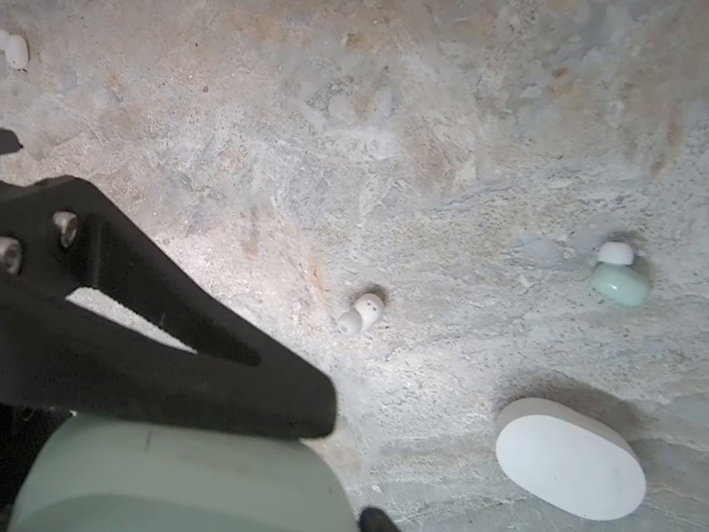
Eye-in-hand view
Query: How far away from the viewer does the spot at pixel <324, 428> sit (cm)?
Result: 9.3 centimetres.
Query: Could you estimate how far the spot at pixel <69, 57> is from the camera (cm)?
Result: 30.9 centimetres.
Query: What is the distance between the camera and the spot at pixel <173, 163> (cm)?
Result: 31.6 centimetres.
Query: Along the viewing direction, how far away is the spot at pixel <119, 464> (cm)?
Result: 7.4 centimetres.
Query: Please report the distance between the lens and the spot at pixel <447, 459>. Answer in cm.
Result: 33.2 centimetres.
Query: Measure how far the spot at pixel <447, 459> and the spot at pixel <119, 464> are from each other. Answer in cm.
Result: 28.1 centimetres.
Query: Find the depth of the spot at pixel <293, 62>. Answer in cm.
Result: 29.2 centimetres.
